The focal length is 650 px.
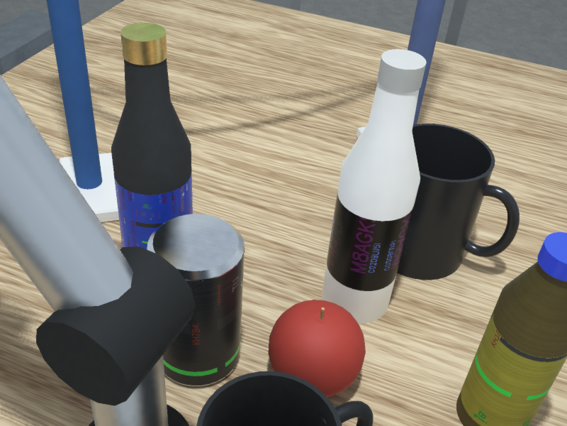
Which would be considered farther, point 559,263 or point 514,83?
point 514,83

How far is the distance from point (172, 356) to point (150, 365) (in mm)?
147

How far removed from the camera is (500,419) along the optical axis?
457 mm

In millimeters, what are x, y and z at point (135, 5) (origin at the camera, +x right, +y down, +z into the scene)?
(-238, -332, 1042)

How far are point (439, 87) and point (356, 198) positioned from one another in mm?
477

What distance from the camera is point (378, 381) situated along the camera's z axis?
512mm

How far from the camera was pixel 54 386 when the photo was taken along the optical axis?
488mm

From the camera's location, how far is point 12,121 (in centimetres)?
29.1

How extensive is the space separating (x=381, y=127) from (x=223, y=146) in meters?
0.33

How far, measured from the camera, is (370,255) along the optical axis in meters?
0.51

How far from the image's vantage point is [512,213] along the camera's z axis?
0.56 m

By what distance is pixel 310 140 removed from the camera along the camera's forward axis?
77.2 cm

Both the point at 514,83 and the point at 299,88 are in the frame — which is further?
the point at 514,83

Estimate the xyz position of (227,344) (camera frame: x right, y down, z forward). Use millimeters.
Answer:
(-41, 96, 477)

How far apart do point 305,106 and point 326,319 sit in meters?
0.42

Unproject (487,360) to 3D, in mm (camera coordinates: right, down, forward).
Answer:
(139, 100, 442)

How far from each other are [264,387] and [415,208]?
23.2 cm

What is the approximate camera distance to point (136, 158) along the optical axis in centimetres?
47.1

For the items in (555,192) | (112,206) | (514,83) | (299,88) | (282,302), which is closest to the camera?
(282,302)

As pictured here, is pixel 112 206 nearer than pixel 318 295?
No

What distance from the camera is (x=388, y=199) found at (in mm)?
471

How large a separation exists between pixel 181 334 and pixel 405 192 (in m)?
0.19

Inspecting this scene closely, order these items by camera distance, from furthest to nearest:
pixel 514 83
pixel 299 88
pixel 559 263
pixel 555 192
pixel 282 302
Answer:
pixel 514 83, pixel 299 88, pixel 555 192, pixel 282 302, pixel 559 263
